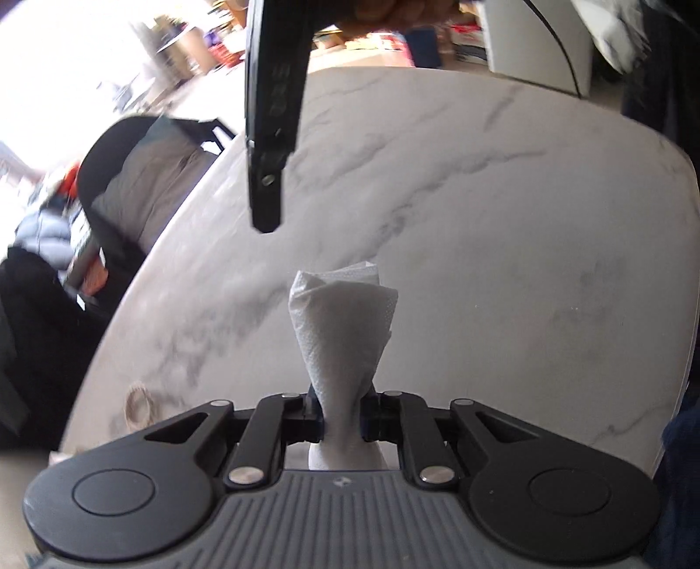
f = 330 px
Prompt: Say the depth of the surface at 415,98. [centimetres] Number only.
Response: 28.5

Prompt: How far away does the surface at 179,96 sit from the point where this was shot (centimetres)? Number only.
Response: 334.4

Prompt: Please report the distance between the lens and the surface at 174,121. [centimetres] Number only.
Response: 76.8

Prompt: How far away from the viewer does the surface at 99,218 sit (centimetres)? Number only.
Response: 76.1

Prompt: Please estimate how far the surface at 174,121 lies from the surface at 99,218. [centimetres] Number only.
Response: 37.2

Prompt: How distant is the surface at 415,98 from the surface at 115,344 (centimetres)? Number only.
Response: 43.7

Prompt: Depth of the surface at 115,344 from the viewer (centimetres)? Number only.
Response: 31.8

